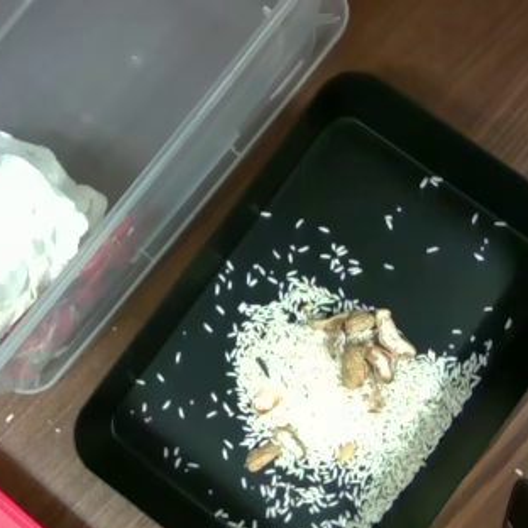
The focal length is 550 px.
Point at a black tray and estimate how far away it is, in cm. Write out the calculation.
Location: (368, 144)
Edge pixels: (205, 249), (481, 454)
Apparent size = sqrt((481 - 205)^2 + (454 - 249)^2) = 344 px
Actual size: about 19.6 cm
Distance from the camera = focal length * actual size / apparent size = 550 * 19.6 / 344 = 31.3 cm
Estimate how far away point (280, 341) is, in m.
0.332
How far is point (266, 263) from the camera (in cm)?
33.7
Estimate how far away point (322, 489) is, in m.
0.327
